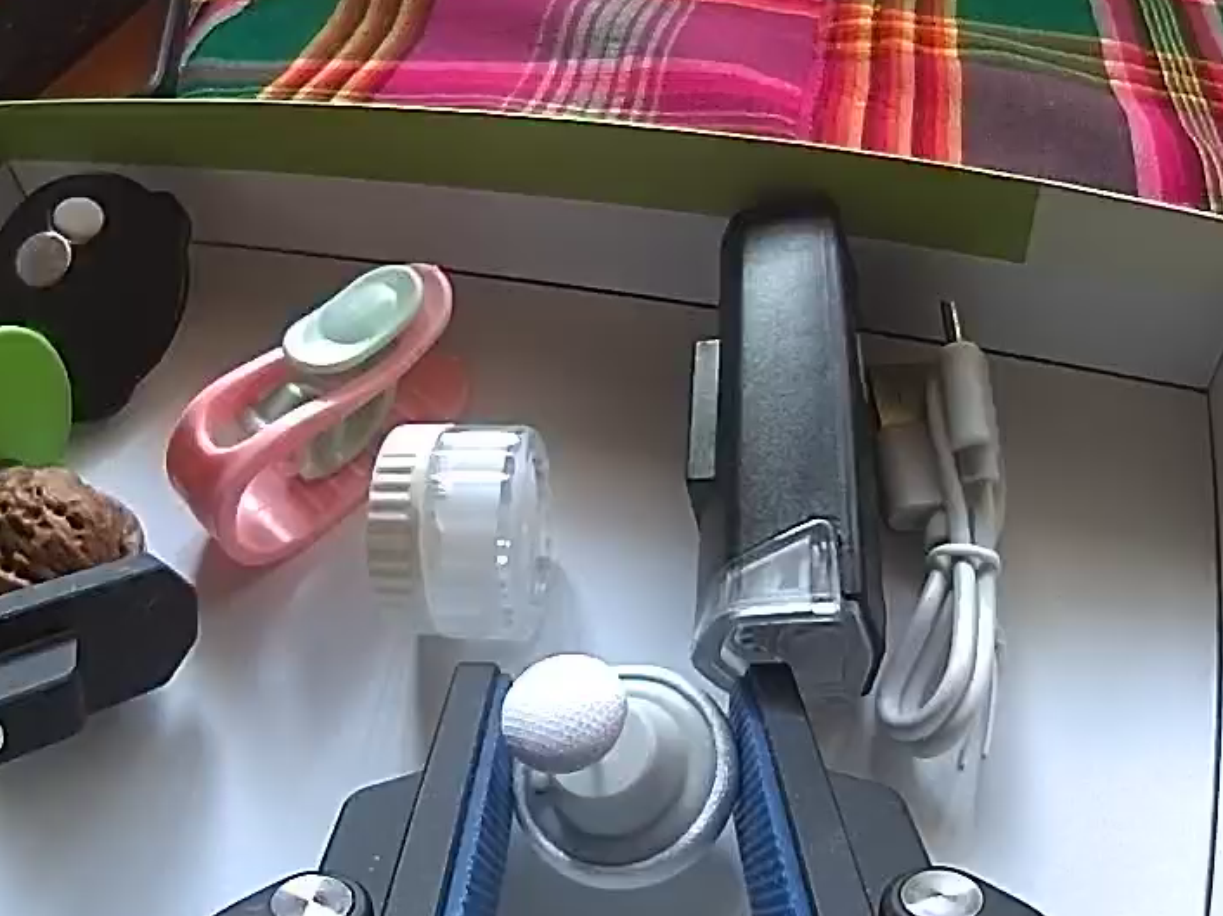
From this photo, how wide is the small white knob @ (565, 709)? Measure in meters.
It's about 0.013 meters across.

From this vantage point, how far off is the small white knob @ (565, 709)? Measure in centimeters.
Somewhere near 9.8 centimeters.

